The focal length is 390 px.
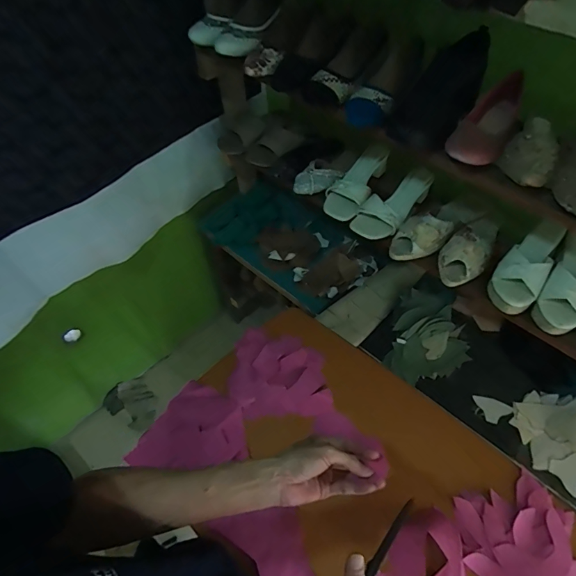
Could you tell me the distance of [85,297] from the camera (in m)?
1.13

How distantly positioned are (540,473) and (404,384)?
1.118 ft

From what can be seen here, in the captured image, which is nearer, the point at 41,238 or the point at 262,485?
the point at 262,485

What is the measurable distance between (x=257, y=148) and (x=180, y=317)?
67.4cm

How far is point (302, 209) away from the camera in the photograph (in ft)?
3.91

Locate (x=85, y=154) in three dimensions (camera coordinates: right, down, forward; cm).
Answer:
(-45.5, -29.8, 88.1)

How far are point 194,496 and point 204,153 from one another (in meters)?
0.90

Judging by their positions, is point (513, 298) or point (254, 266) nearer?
point (513, 298)

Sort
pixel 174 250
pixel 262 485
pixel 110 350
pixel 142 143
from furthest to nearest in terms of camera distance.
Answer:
1. pixel 110 350
2. pixel 174 250
3. pixel 142 143
4. pixel 262 485

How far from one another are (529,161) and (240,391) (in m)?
0.63

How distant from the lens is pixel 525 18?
465 mm

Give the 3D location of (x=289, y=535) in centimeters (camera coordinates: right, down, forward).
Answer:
(0.3, 41.6, 64.3)

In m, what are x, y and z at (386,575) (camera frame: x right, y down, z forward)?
(0.158, 0.461, 0.611)

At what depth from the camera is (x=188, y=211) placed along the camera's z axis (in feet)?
3.97

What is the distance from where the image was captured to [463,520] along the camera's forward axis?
0.65 m

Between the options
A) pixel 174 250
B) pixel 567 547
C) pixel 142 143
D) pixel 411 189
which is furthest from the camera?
pixel 174 250

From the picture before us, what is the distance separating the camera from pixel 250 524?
0.65 metres

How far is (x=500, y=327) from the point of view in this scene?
3.161 feet

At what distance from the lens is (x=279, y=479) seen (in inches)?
17.60

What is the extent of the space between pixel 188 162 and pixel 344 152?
1.354 feet

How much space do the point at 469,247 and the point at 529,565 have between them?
539 mm

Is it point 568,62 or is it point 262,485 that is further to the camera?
point 568,62

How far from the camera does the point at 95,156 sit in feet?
2.95
